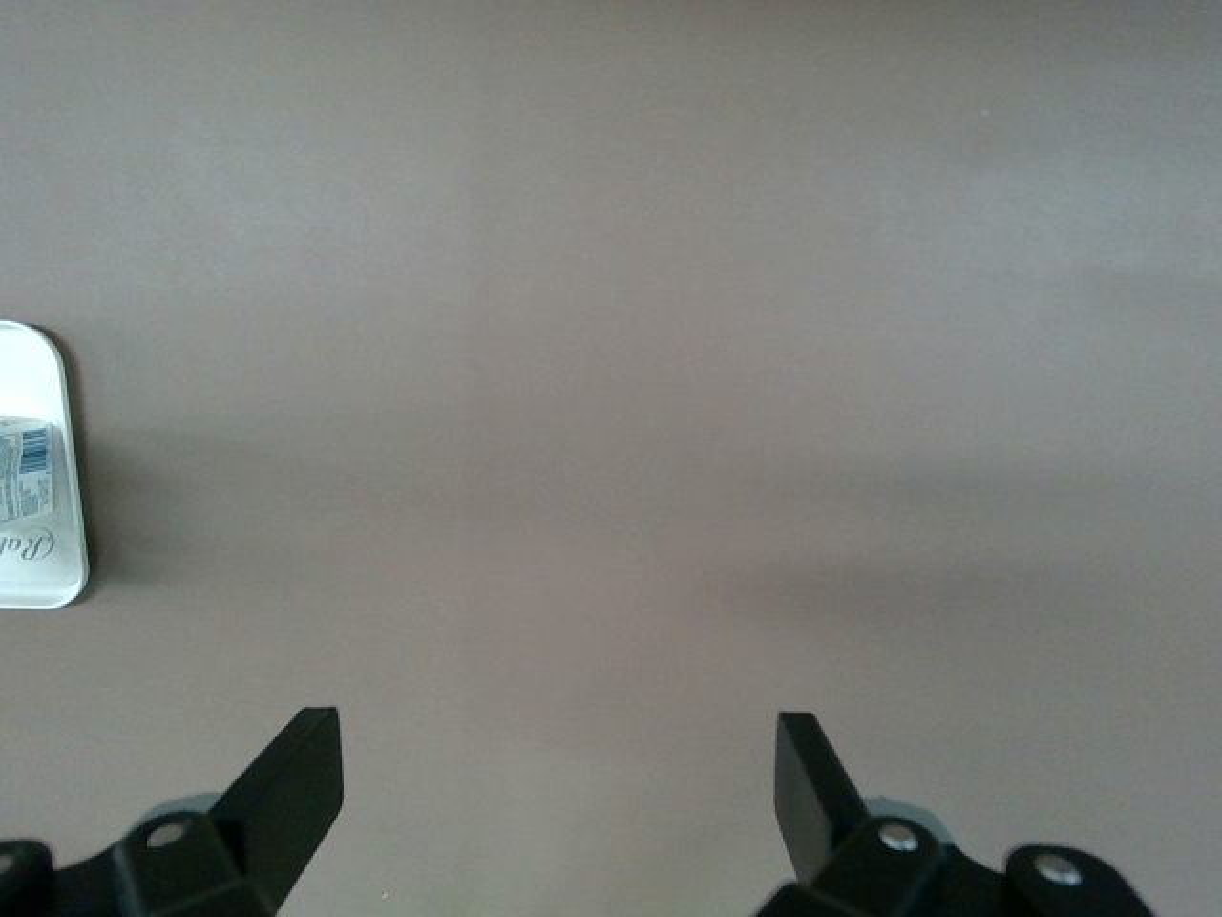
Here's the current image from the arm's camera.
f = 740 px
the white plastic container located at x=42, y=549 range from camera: 56.6 cm
